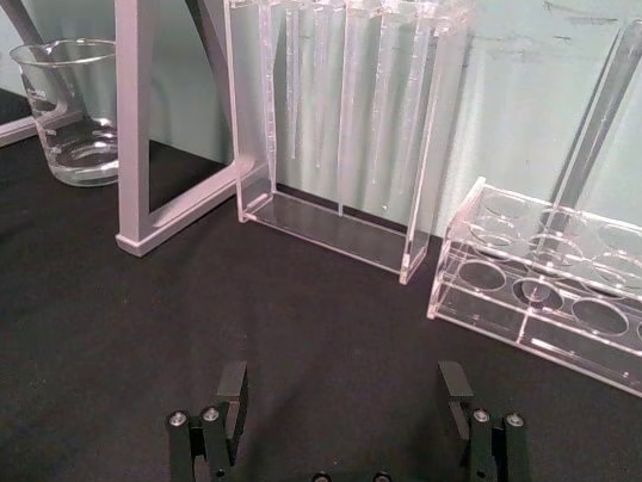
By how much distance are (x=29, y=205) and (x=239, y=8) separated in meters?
0.260

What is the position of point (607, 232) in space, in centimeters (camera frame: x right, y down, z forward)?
(19.4, -0.6, 31.6)

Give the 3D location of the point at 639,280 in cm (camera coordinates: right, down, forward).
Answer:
(21.2, 2.7, 31.2)

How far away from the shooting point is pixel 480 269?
34.7 centimetres

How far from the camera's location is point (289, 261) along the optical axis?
1.180 feet

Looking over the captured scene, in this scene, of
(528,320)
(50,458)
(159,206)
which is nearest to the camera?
(50,458)

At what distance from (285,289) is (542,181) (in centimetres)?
19.6

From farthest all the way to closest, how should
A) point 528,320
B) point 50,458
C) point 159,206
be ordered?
point 159,206, point 528,320, point 50,458

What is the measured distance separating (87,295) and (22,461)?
0.390ft

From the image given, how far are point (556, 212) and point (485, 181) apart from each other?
5.5 cm

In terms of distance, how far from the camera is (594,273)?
1.071 ft

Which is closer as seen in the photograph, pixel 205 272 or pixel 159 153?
pixel 205 272

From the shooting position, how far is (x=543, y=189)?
33.1 centimetres

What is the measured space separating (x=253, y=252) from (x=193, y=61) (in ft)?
0.689

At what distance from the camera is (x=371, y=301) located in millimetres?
328

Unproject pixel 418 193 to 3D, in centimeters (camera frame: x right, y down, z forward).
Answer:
(6.4, -3.1, 30.9)

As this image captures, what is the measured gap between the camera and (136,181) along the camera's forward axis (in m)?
0.337

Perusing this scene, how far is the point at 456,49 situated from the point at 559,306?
0.185m

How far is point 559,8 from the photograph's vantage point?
0.892 ft

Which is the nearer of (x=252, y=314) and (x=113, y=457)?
(x=113, y=457)

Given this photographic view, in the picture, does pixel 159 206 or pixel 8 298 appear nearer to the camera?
pixel 8 298

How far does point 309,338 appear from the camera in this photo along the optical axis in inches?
11.74

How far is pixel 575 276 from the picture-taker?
1.078 feet
